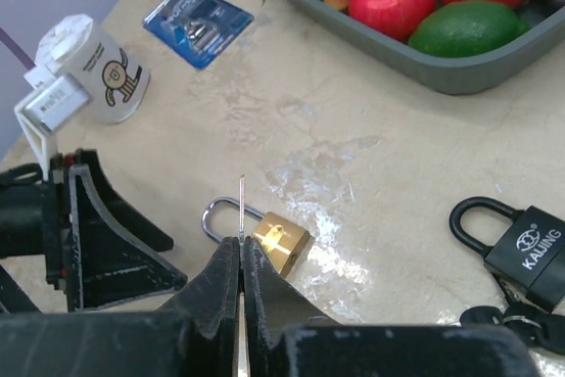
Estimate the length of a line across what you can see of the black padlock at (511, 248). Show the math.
True span ≈ 5.4 cm
Edges: (493, 273), (541, 209)
Apparent span = √((541 - 493)² + (273 - 209)²) = 80 px
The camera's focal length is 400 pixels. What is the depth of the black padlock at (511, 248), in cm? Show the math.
Depth = focal length × true span / apparent span = 400 × 5.4 / 80 = 27.0 cm
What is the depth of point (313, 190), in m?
0.383
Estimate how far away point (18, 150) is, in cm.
66.9
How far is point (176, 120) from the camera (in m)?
0.515
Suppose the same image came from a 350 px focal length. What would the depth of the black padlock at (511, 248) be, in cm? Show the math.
Depth = focal length × true span / apparent span = 350 × 5.4 / 80 = 23.6 cm
